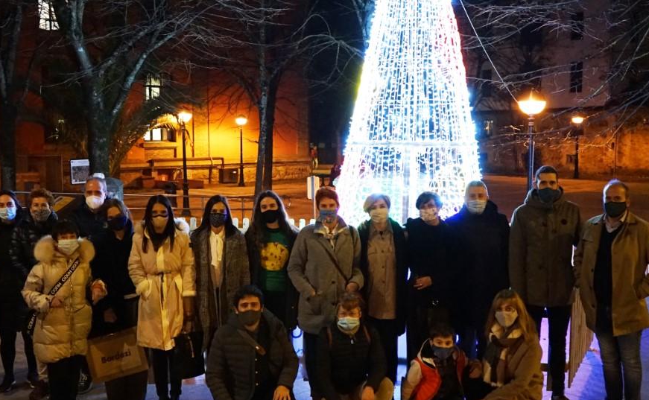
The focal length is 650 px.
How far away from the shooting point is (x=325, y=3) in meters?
27.5

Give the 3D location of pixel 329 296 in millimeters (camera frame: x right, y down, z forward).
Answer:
(39, 732, 4962)

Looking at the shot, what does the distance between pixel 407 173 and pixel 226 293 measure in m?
3.63

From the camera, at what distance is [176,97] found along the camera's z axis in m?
24.3

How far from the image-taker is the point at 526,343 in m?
4.68

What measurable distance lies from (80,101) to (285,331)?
17.3m

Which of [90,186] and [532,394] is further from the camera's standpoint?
[90,186]

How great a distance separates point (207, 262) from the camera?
17.0 ft

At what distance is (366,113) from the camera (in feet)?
26.6

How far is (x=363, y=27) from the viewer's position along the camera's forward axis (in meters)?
14.8

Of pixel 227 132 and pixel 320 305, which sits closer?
pixel 320 305

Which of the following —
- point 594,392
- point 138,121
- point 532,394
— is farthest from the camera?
point 138,121

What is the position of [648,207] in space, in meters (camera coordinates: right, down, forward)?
(10.05, 0.22, 20.24)

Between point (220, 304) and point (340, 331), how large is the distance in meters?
1.09

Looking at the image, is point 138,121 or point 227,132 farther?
point 227,132

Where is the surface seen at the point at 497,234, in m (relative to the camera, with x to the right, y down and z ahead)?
(1.39, 0.27, 5.25)

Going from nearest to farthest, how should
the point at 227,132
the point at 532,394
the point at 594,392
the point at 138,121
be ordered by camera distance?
the point at 532,394, the point at 594,392, the point at 138,121, the point at 227,132

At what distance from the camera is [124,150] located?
73.6 feet

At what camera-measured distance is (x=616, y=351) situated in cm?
499

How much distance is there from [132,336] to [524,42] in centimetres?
3653

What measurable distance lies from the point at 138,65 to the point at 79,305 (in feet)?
27.8

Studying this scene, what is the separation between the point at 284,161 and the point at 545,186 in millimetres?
26868

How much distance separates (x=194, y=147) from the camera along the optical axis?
30.6 meters
